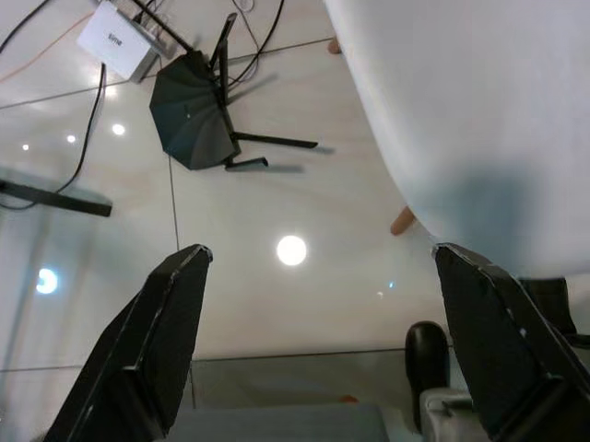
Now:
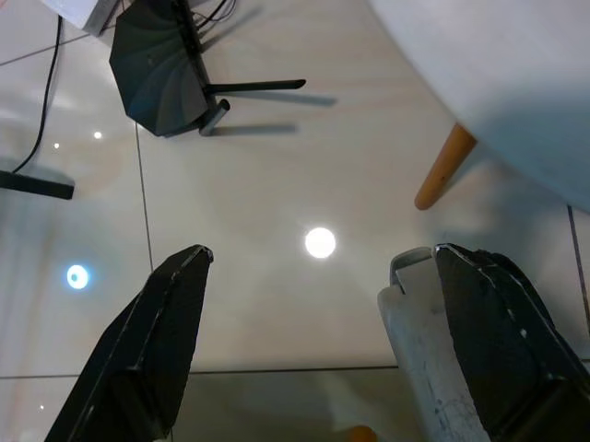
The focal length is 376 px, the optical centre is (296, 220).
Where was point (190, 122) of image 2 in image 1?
[219, 161]
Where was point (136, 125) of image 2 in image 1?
[170, 159]
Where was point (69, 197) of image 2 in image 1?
[107, 215]
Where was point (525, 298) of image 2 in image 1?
on the gripper
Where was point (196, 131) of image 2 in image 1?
[222, 167]
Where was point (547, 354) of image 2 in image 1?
on the gripper
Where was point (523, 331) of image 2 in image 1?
on the gripper
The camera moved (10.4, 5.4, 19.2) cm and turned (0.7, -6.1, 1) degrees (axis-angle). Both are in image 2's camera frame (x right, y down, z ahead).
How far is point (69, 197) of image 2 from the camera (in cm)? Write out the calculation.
In image 1: (107, 215)
Lens distortion: small
Corrected for the turn = (107, 215) rotated by (-0.7, 6.1, -1) degrees = (155, 223)
Shift in x = 155 - 69 = 86 px
Pixels from centre = 155 - 296 = -141 px
Depth = (focal length · move right - pixels from centre · move ahead) / shift = (376 · 10.4 - (-141) · 19.2) / 86 = (3910.4 - (-2707.2)) / 86 = 6617.6 / 86 = 76.9 cm
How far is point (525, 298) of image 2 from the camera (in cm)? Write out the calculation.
In image 1: it moves with the camera, so can't triangulate
Depth by eye ≈ 7.5 cm
